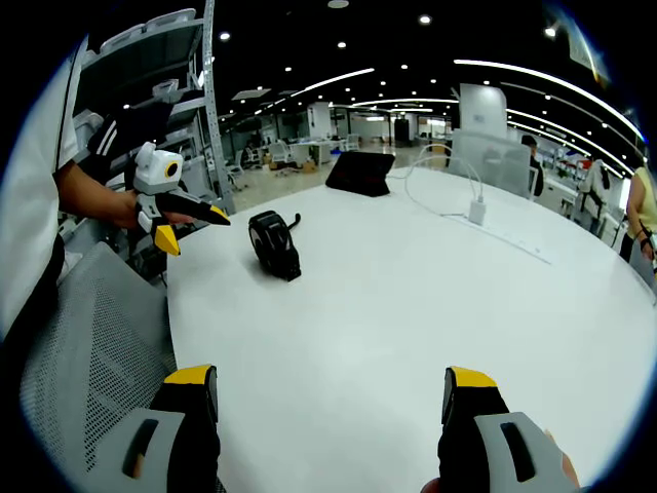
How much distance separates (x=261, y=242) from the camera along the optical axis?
302mm

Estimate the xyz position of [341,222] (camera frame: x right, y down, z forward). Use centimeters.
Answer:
(2.0, -8.2, 45.2)

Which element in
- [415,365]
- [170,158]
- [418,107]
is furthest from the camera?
[418,107]

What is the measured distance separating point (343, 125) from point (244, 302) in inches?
237.83

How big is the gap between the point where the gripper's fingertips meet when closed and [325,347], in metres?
0.088

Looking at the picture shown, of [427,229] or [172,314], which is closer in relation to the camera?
[172,314]

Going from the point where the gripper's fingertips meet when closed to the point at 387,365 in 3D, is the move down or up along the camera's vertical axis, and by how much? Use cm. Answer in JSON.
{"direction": "down", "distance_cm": 3.7}

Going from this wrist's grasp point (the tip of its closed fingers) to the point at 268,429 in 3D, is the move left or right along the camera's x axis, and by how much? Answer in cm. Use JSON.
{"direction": "left", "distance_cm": 5.7}

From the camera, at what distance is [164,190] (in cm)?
26.1

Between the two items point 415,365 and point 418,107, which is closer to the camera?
point 415,365

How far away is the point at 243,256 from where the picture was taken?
375 millimetres

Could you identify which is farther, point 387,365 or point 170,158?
point 170,158

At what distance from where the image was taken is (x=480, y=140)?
0.819 metres

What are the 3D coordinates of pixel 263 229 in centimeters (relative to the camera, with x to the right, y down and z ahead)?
(-9.3, -4.3, 28.3)

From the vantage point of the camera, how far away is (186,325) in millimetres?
240

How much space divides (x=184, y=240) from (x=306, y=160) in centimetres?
436.4

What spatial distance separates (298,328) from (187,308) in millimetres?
182

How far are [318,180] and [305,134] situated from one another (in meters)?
2.646

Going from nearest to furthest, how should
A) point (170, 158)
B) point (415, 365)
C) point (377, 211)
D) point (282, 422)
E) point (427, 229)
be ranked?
point (282, 422), point (415, 365), point (170, 158), point (427, 229), point (377, 211)

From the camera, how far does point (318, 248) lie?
37.3cm

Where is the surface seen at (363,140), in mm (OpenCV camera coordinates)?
(835, -3141, 4980)

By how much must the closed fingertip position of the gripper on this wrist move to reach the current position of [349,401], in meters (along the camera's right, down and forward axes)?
(0.011, 0.058, 0.033)

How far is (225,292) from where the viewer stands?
0.295 meters

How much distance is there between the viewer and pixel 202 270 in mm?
351

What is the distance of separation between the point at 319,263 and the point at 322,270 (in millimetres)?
20

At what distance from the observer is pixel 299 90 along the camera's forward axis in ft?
14.305

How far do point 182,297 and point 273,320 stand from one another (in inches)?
7.14
